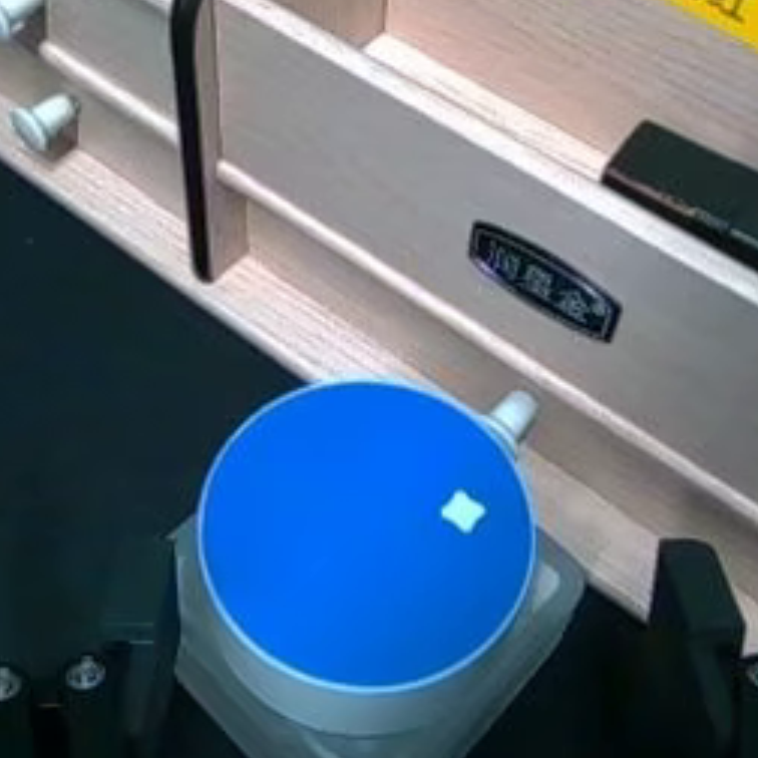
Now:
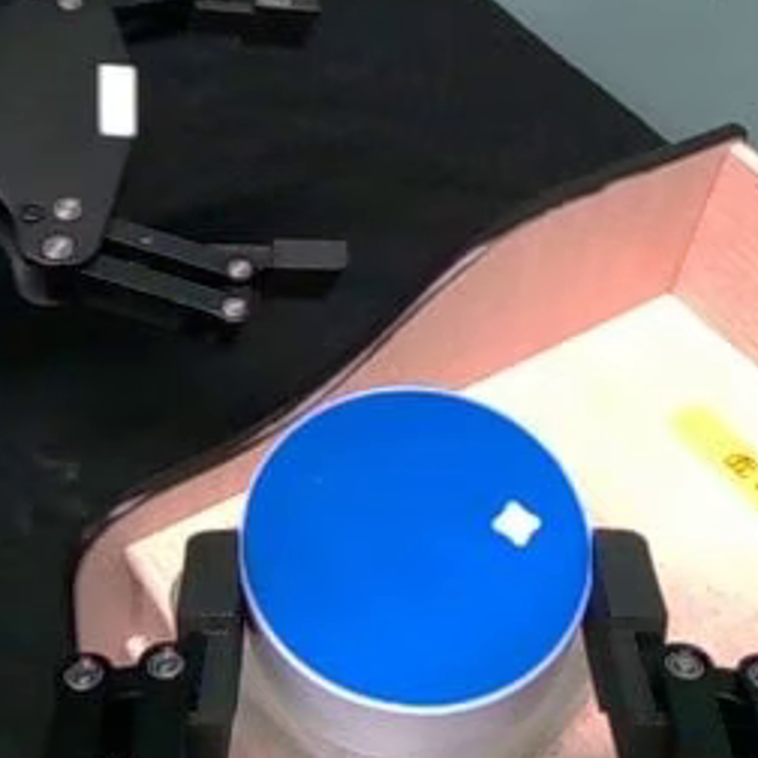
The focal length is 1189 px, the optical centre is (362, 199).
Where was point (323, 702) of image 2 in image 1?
moved
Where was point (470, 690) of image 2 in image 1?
moved
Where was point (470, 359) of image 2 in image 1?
out of view
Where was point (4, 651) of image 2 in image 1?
out of view
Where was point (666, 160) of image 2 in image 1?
out of view
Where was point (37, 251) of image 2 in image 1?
out of view
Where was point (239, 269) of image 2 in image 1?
out of view
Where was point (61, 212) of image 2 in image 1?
out of view
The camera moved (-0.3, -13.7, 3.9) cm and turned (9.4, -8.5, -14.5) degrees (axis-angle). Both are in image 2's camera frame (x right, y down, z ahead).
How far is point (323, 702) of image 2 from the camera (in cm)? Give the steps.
Match in image 1: it moved, so can't triangulate
Estimated depth ~ 14.5 cm
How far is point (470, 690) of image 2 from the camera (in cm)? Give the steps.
Match in image 1: it moved, so can't triangulate
Estimated depth ~ 14.2 cm
